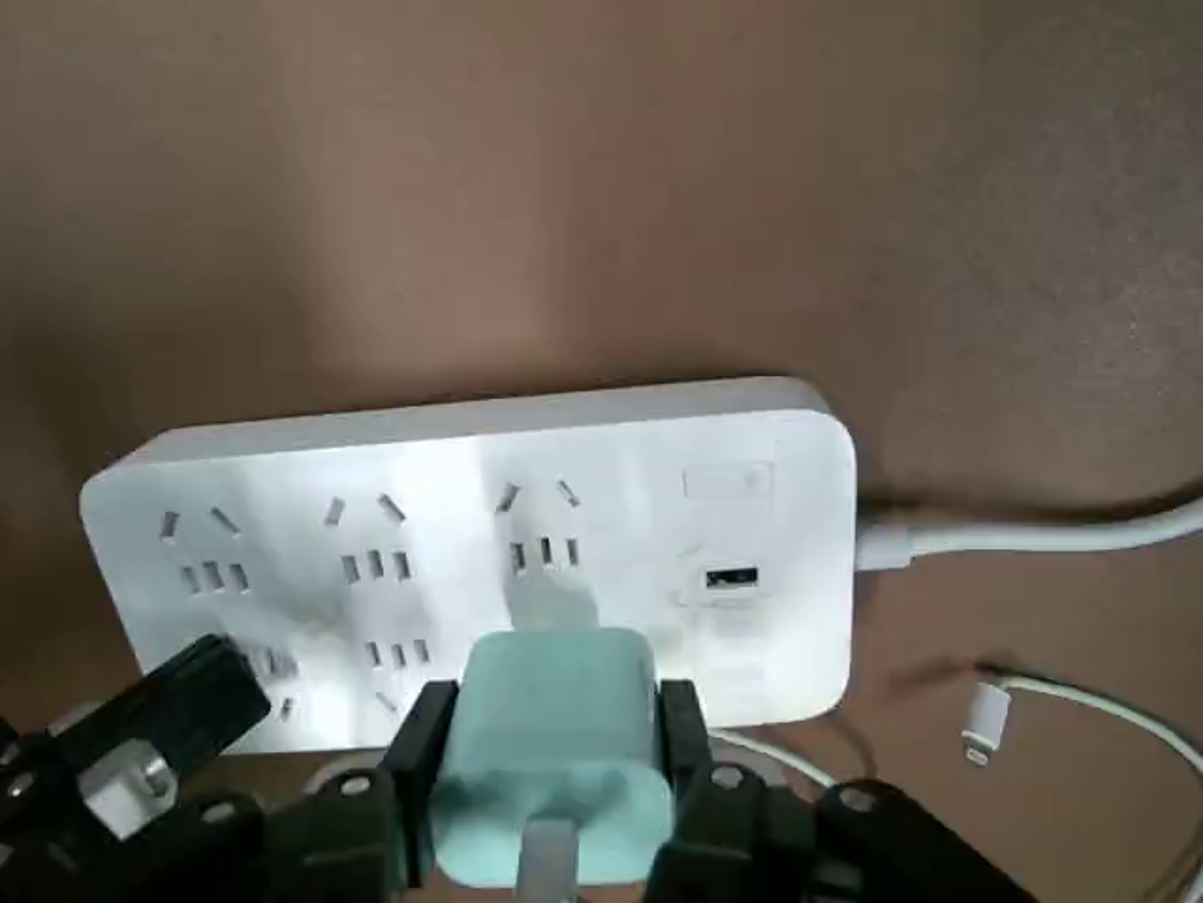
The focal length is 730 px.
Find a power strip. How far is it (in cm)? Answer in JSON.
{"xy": [358, 546], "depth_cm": 17.2}
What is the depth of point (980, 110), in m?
0.163
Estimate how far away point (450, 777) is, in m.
0.123
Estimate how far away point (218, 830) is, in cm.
9.8
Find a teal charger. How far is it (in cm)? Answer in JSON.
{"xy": [553, 738], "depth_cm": 12.7}
